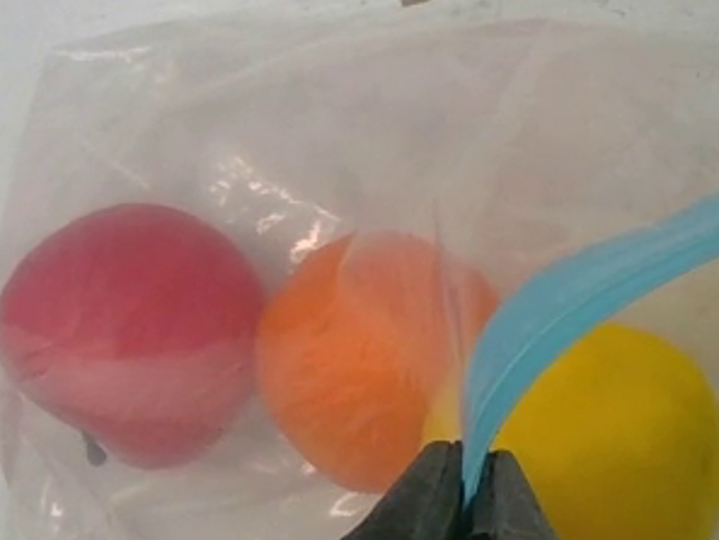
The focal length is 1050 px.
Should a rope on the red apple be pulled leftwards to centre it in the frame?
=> no
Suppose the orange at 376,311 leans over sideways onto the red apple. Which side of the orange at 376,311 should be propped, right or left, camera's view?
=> left
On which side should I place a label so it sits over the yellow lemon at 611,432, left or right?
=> right
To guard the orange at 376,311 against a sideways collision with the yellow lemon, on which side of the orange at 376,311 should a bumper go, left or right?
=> right
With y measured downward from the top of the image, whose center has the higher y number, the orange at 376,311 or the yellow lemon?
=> the yellow lemon
